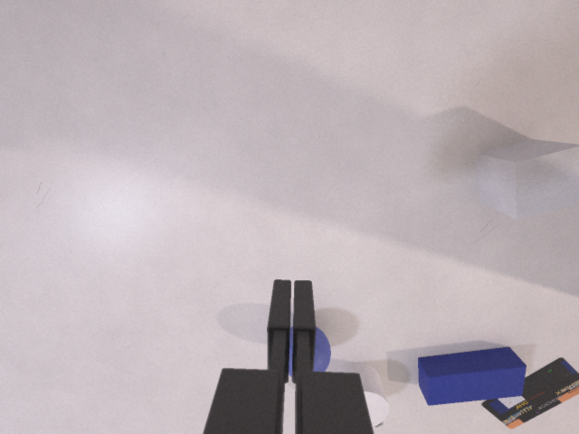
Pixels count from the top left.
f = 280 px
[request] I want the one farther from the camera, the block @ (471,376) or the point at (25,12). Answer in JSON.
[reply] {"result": "block @ (471,376)"}
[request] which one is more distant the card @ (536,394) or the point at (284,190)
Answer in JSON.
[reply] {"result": "card @ (536,394)"}
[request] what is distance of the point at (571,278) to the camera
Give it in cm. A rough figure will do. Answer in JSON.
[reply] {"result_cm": 22}
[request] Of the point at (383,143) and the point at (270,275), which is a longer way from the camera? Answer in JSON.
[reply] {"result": "point at (270,275)"}
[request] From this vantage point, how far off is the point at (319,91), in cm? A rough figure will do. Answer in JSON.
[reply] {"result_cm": 18}
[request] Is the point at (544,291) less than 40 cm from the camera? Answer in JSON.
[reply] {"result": true}
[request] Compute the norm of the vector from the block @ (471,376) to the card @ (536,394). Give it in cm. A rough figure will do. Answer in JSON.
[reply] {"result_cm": 10}
